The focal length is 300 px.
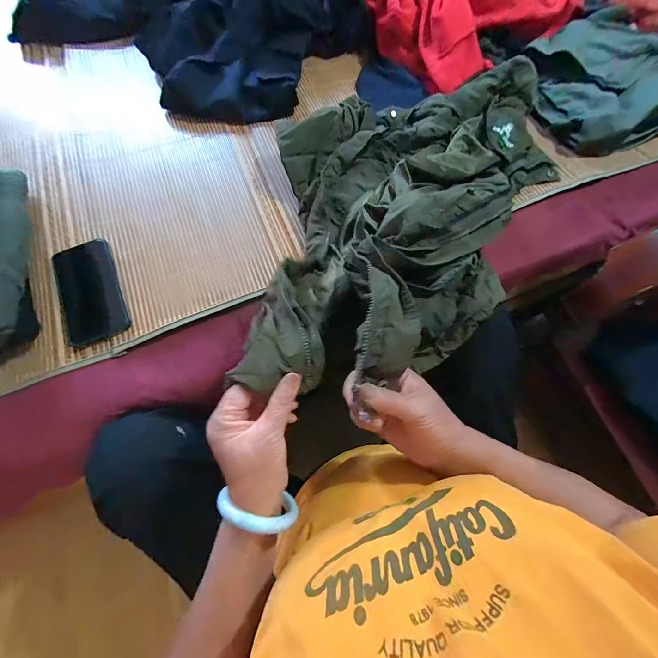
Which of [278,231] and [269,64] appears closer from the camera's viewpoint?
[278,231]

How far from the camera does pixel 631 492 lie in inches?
19.56

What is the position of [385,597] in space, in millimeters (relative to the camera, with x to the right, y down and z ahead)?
(38, 178, 199)

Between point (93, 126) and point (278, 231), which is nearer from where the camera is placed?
point (278, 231)

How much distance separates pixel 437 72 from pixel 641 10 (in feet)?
1.825

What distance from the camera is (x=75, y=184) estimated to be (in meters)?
0.500

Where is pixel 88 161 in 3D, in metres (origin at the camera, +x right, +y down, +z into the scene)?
(-0.412, -0.288, 0.516)

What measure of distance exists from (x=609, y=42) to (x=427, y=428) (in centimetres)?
86.0

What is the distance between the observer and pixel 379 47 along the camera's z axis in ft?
2.096

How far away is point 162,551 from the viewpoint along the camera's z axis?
14.00 inches

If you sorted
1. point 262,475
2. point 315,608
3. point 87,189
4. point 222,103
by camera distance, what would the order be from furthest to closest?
point 222,103
point 87,189
point 262,475
point 315,608

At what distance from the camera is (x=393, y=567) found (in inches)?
8.52

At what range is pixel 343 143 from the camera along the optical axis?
0.484 m

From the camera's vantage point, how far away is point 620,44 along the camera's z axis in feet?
1.916

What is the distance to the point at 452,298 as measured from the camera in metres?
0.381

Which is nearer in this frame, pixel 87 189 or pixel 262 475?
pixel 262 475

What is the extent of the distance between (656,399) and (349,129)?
0.712 meters

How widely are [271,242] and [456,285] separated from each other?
0.281 metres

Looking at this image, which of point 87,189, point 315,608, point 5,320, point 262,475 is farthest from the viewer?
point 87,189

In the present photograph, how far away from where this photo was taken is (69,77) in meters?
0.599

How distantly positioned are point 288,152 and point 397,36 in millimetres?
401

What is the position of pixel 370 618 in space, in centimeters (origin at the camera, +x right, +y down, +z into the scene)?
(2.6, 18.4, 19.0)

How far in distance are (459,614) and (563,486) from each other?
0.197 m
